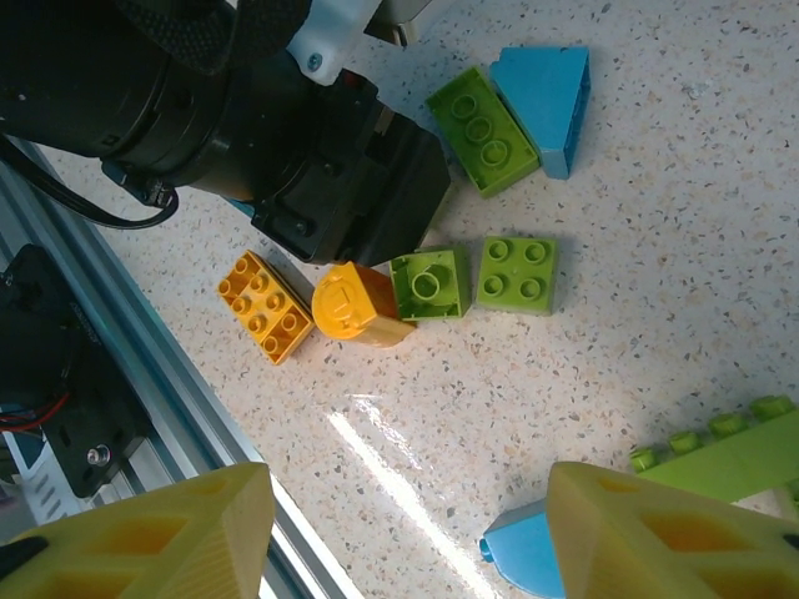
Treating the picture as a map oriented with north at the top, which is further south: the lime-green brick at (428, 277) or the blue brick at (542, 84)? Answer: the lime-green brick
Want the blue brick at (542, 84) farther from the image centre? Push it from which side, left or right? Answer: left
